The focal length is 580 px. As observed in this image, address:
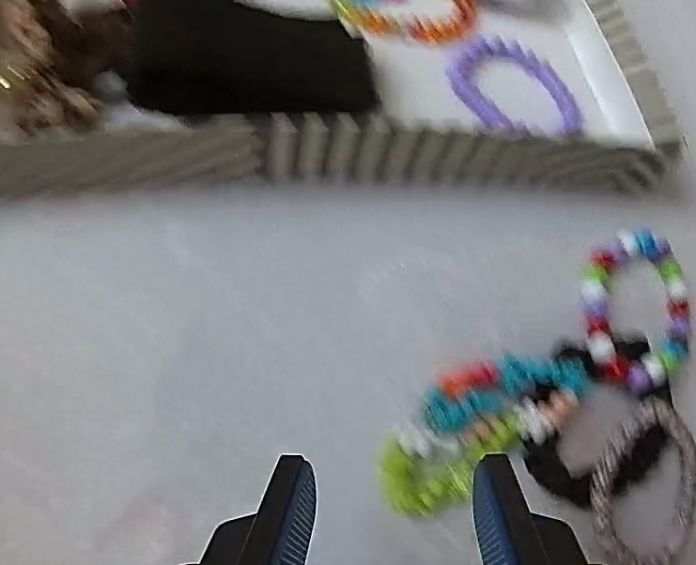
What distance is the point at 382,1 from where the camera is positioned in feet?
0.920

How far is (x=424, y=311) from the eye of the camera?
8.13 inches

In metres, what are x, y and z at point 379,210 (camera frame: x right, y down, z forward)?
(0.012, -0.028, 0.222)

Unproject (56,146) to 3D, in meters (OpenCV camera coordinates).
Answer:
(-0.103, -0.049, 0.182)

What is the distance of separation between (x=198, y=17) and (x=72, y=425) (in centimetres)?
14.8

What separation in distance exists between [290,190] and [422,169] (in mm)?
51

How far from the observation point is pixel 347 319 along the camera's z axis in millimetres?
201

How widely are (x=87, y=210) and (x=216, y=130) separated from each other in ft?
0.205

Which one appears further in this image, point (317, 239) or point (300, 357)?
point (317, 239)

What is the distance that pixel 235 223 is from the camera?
21.2 cm

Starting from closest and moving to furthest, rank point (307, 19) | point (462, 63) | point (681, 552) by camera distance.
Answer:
point (681, 552), point (307, 19), point (462, 63)

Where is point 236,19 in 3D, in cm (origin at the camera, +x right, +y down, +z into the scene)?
(-4.3, -10.0, 20.0)

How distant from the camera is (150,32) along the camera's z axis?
0.593 feet

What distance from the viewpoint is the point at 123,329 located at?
188mm

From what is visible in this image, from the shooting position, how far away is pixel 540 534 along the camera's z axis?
86 mm

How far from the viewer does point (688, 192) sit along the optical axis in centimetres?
25.7

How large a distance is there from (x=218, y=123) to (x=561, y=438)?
0.530 feet

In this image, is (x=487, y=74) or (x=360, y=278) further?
(x=487, y=74)

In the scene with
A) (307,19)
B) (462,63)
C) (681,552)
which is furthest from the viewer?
(462,63)

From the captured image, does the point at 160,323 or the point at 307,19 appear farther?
the point at 307,19

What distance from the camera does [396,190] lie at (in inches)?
8.94

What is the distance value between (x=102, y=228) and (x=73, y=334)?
0.139ft

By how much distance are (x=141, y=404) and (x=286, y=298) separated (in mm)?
62
